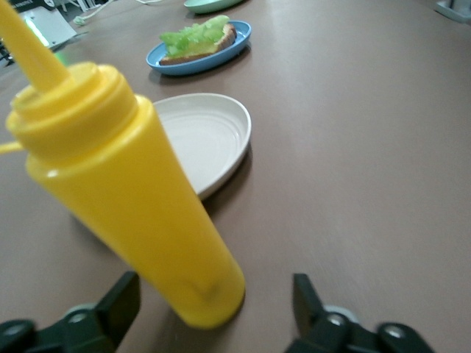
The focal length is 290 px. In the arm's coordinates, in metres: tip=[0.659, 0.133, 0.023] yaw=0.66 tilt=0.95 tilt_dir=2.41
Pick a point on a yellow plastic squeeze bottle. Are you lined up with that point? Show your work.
Yellow plastic squeeze bottle: at (93, 137)
Where the gripper would land if it went straight down: (218, 281)
Gap right in the image ≈ -0.002 m
Gap up in the image ≈ -0.012 m (as if seen from straight overhead; perspective puts the point's pixel above the landing spot)
Image right, in the arm's axes = (cos(yaw), sin(yaw)) = (cos(0.66), sin(0.66)) = (0.790, 0.613)
Image up, in the arm's axes = (-sin(yaw), cos(yaw)) = (-0.613, 0.790)
Move = gap right × image right + gap up × image up = -0.002 × (0.790, 0.613) + (-0.012) × (-0.613, 0.790) = (0.006, -0.011) m
Goal = tip + move = (0.659, 0.133) + (0.006, -0.011) = (0.665, 0.122) m
Length of the move = √(0.006² + (-0.011)²) = 0.013 m
Lined up (within 0.02 m)? 0.013 < 0.02, so yes
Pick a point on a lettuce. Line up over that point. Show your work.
Lettuce: at (195, 40)
Where the gripper would land if it went straight down: (218, 281)
Gap right in the image ≈ -0.054 m
Gap up in the image ≈ 0.427 m
Image right, in the arm's axes = (cos(yaw), sin(yaw)) = (cos(0.66), sin(0.66)) = (0.790, 0.613)
Image up, in the arm's axes = (-sin(yaw), cos(yaw)) = (-0.613, 0.790)
Move = gap right × image right + gap up × image up = -0.054 × (0.790, 0.613) + 0.427 × (-0.613, 0.790) = (-0.304, 0.304) m
Goal = tip + move = (0.659, 0.133) + (-0.304, 0.304) = (0.355, 0.437) m
Length of the move = √((-0.304)² + 0.304²) = 0.430 m
Lined up already (within 0.02 m)? 0.430 ≥ 0.02, so no
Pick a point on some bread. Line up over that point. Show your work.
Bread: at (228, 40)
Where the gripper would land if it went straight down: (218, 281)
Gap right in the image ≈ -0.001 m
Gap up in the image ≈ 0.445 m
Image right, in the arm's axes = (cos(yaw), sin(yaw)) = (cos(0.66), sin(0.66)) = (0.790, 0.613)
Image up, in the arm's axes = (-sin(yaw), cos(yaw)) = (-0.613, 0.790)
Move = gap right × image right + gap up × image up = -0.001 × (0.790, 0.613) + 0.445 × (-0.613, 0.790) = (-0.274, 0.351) m
Goal = tip + move = (0.659, 0.133) + (-0.274, 0.351) = (0.385, 0.484) m
Length of the move = √((-0.274)² + 0.351²) = 0.445 m
Lined up already (within 0.02 m)? 0.445 ≥ 0.02, so no
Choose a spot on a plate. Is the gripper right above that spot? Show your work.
Plate: at (207, 125)
Where the gripper would land if it went straight down: (218, 281)
Gap right in the image ≈ -0.028 m
Gap up in the image ≈ 0.205 m
Image right, in the arm's axes = (cos(yaw), sin(yaw)) = (cos(0.66), sin(0.66)) = (0.790, 0.613)
Image up, in the arm's axes = (-sin(yaw), cos(yaw)) = (-0.613, 0.790)
Move = gap right × image right + gap up × image up = -0.028 × (0.790, 0.613) + 0.205 × (-0.613, 0.790) = (-0.148, 0.145) m
Goal = tip + move = (0.659, 0.133) + (-0.148, 0.145) = (0.511, 0.278) m
Length of the move = √((-0.148)² + 0.145²) = 0.207 m
Lined up (within 0.02 m)? 0.207 ≥ 0.02, so no
